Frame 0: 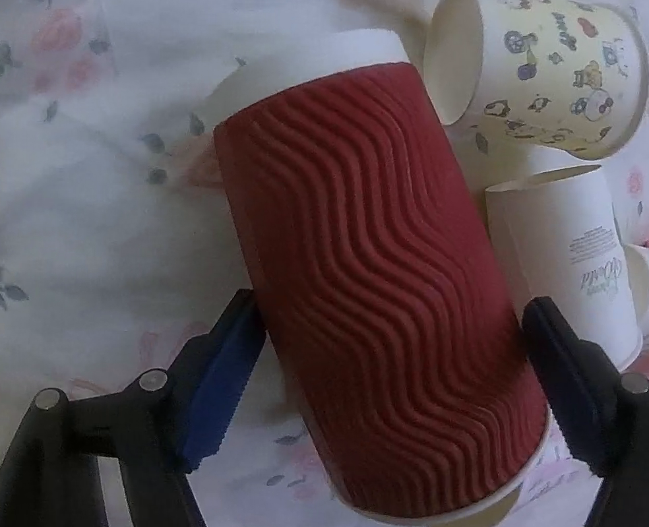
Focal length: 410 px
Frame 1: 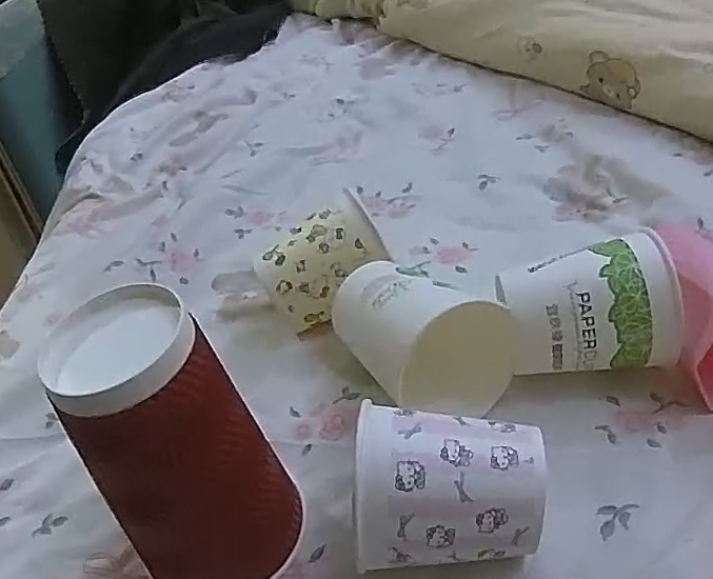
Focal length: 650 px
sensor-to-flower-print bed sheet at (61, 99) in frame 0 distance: 4 inches
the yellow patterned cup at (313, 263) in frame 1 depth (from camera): 14 inches
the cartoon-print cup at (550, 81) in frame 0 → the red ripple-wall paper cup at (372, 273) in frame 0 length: 3 inches
